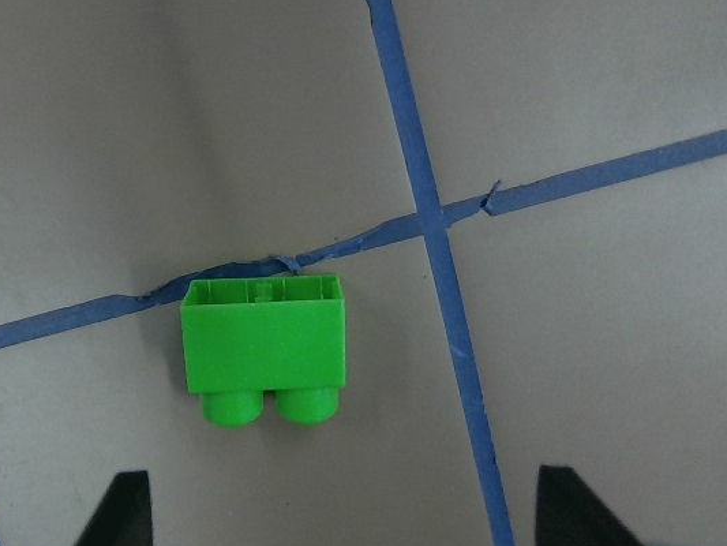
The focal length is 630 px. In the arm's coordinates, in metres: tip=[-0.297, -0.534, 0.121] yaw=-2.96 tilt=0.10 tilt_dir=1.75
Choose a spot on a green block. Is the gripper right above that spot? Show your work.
Green block: at (262, 351)
Spot straight below the gripper: (325, 363)
Gap right in the image ≈ -0.024 m
Gap up in the image ≈ 0.005 m
Image right, in the arm's axes = (cos(yaw), sin(yaw)) = (cos(-2.96), sin(-2.96)) = (-0.984, -0.181)
Image up, in the arm's axes = (-sin(yaw), cos(yaw)) = (0.181, -0.984)
Move = gap right × image right + gap up × image up = -0.024 × (-0.984, -0.181) + 0.005 × (0.181, -0.984) = (0.025, -0.001) m
New position = tip + move = (-0.297, -0.534) + (0.025, -0.001) = (-0.272, -0.535) m
Length of the move = √(0.025² + (-0.001)²) = 0.025 m
Lined up (within 0.02 m)? 0.025 ≥ 0.02, so no
